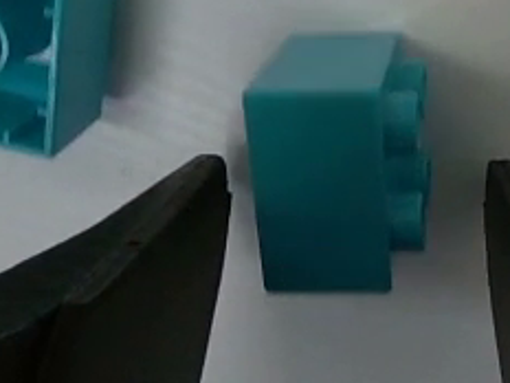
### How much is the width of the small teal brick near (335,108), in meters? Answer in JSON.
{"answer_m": 0.03}

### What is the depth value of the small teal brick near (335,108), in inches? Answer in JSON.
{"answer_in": 5}

